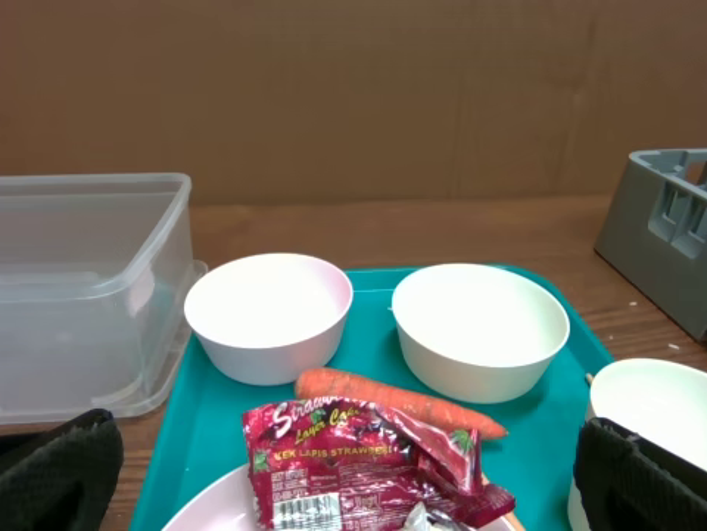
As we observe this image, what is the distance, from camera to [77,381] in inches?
11.59

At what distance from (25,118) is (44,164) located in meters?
0.05

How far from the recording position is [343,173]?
0.60m

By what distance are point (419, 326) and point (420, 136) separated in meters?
0.31

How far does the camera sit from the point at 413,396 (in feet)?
0.96

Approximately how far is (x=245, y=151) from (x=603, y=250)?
1.369 feet

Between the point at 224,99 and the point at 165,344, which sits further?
the point at 224,99

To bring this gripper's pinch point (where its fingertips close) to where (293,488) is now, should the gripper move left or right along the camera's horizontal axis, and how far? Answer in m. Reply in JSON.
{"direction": "left", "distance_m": 0.028}

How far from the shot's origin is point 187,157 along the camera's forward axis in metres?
0.57

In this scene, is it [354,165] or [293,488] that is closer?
[293,488]

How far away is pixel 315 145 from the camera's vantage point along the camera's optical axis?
58.2cm

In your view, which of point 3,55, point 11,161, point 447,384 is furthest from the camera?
point 11,161

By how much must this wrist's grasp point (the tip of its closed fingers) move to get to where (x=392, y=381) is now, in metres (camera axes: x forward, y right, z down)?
(0.242, 0.029, 0.047)

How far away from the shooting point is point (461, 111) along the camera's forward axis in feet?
1.89

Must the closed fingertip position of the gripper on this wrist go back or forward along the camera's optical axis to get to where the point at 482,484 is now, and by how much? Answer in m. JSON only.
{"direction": "forward", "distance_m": 0.138}

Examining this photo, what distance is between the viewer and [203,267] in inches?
17.43

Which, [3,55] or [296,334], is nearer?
[296,334]

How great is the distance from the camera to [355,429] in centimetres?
23.8

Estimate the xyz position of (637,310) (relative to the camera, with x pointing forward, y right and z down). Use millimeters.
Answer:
(420, 250, 40)

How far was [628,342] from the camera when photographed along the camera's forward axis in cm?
38.2

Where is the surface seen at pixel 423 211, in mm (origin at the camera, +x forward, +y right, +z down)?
(598, 87, -67)

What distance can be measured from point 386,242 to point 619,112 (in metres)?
0.35

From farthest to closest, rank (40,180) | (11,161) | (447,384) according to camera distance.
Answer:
1. (11,161)
2. (40,180)
3. (447,384)

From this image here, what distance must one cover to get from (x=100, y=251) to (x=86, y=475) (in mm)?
387

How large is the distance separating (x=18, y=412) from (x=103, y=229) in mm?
164

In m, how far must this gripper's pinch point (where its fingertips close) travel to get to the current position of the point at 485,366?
0.20

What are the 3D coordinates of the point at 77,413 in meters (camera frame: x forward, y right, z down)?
(0.308, -0.180, 0.096)
